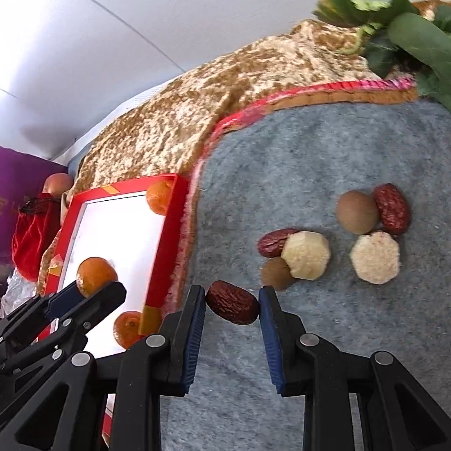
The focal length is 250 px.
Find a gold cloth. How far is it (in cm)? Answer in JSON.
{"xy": [182, 118], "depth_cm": 27.1}
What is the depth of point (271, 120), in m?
0.178
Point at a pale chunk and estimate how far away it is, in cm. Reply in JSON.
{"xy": [306, 254], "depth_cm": 13.5}
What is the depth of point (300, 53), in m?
0.193
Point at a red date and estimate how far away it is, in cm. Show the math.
Position in the image: (232, 308)
Edges: (224, 319), (240, 287)
Apparent size = sqrt((240 - 224)^2 + (319 - 287)^2) = 36 px
Physical size ≈ 1.7 cm
Distance from the camera = focal length * physical size / apparent size = 250 * 1.7 / 36 = 11.8 cm
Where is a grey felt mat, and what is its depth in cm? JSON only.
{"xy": [428, 315], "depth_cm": 9.8}
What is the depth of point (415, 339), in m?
0.097
